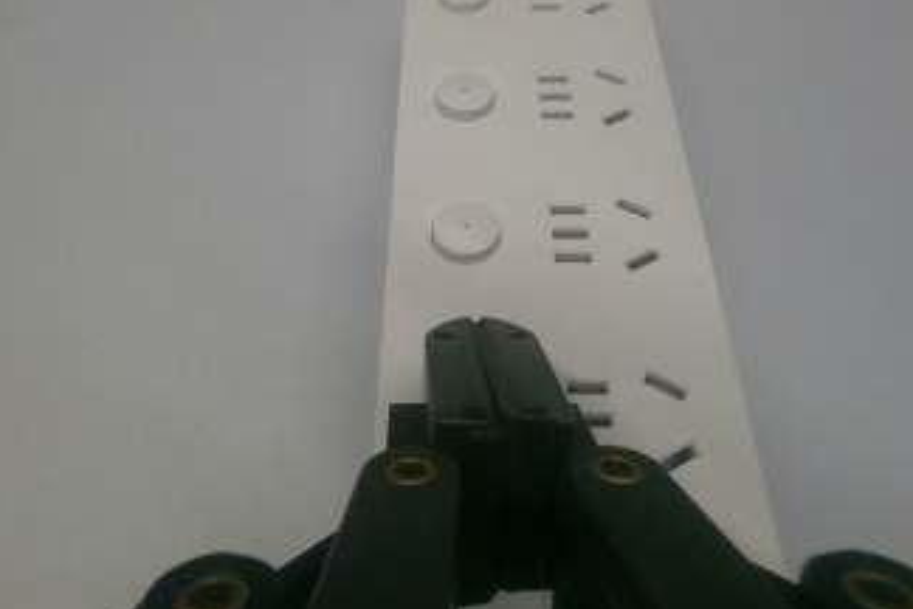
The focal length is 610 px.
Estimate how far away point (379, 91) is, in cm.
20.3
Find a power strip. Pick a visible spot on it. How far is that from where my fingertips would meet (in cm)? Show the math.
Where the fingertips would meet: pixel (456, 368), depth ≈ 11.2 cm
Power strip: pixel (548, 241), depth ≈ 13.2 cm
Forward = object depth - fingertip depth = 13.2 - 11.2 = 2.0 cm
Right of the fingertips ≈ 2.1 cm
Down from the fingertips ≈ -2.6 cm
Distance = √(forward² + right² + down²) = √(2.0² + 2.1² + (-2.6)²) = 3.9 cm
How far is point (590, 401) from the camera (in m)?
0.113
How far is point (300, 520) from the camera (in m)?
0.135
